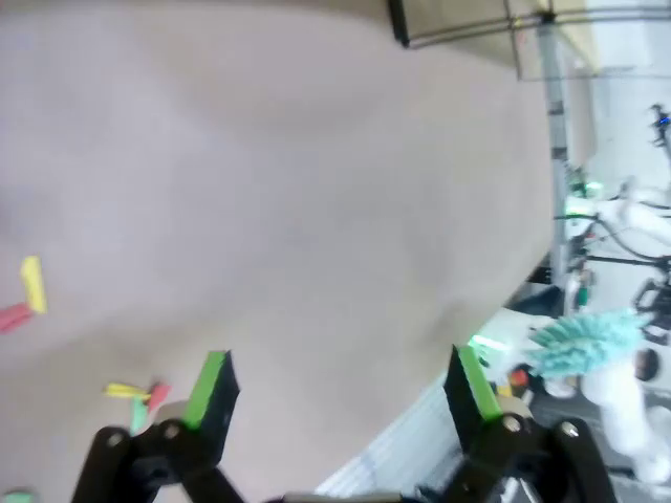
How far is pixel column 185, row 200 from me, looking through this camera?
21.6 cm
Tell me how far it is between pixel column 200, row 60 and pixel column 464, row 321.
45.7 cm
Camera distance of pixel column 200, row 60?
20.7 cm
